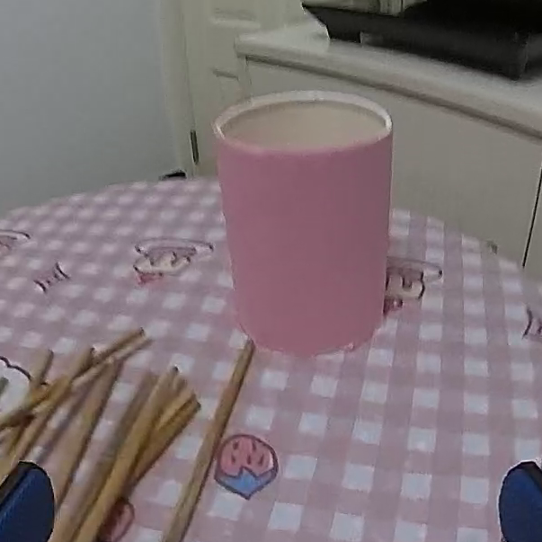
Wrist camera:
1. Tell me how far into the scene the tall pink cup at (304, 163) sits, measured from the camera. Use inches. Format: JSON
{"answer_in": 8.3}
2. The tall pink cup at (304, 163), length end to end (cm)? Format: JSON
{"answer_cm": 13.0}
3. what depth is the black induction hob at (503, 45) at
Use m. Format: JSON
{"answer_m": 0.415}
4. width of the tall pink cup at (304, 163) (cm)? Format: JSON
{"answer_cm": 7.3}
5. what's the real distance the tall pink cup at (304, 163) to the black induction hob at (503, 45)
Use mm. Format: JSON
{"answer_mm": 328}
